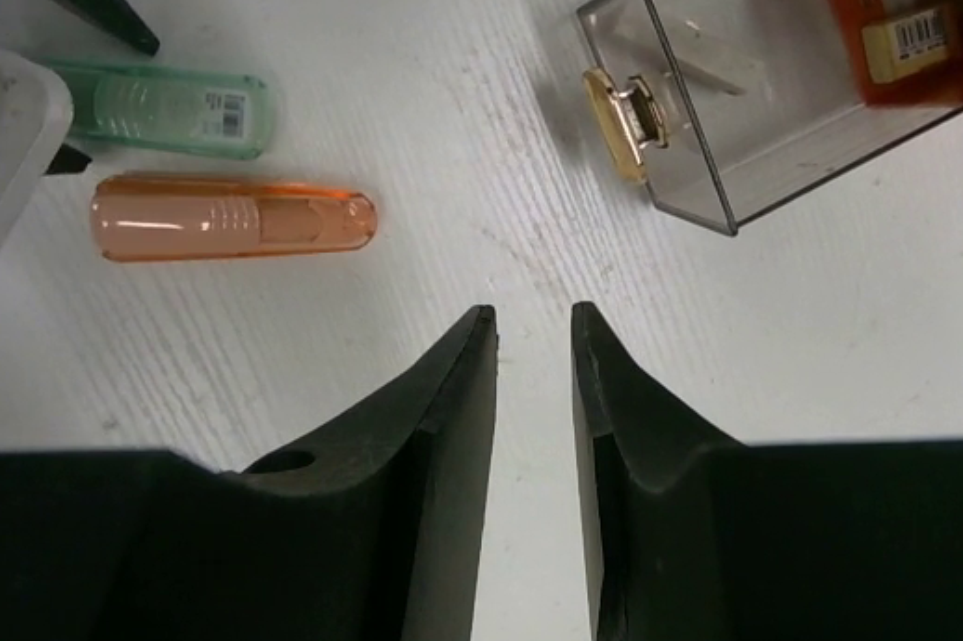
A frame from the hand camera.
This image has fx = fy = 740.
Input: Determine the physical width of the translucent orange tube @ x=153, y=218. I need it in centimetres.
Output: 2.5 cm
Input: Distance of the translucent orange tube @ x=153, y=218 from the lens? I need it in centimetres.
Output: 22.6 cm
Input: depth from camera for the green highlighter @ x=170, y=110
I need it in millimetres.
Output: 223 mm
